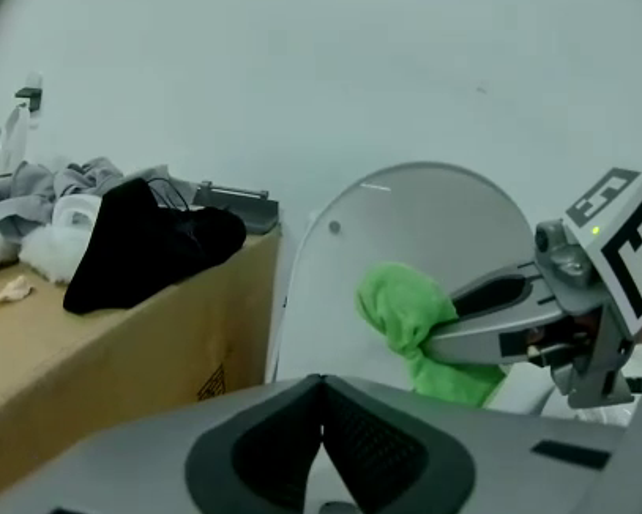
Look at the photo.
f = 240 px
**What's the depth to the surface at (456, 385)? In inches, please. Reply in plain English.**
It's roughly 6.2 inches from the lens.

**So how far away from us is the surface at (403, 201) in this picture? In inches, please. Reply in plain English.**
I'd estimate 11.2 inches.

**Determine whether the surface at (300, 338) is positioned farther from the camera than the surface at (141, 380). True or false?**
true

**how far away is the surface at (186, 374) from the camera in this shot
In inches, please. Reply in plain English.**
It's 10.5 inches away.

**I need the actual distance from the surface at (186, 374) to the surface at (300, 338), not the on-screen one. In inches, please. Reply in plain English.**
I get 6.4 inches.

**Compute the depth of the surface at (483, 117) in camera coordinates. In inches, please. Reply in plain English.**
Around 16.5 inches.

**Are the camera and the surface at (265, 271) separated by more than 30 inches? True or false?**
false

